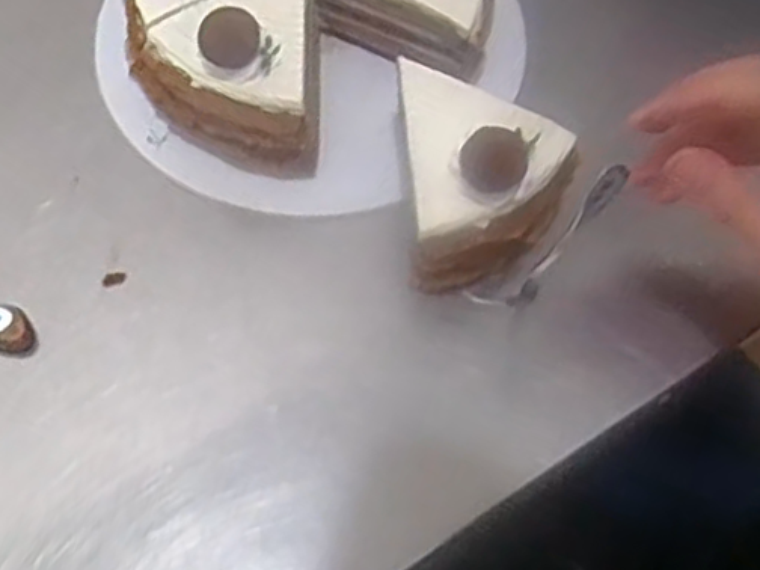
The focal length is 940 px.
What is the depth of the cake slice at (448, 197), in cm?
40.4
